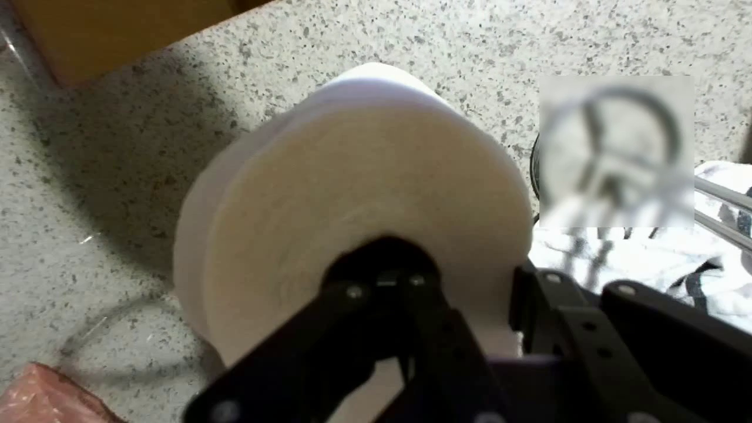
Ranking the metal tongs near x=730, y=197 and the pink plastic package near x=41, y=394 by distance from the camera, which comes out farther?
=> pink plastic package
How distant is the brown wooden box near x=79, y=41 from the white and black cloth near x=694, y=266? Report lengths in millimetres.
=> 601
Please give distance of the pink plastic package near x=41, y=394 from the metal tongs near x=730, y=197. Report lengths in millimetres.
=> 717
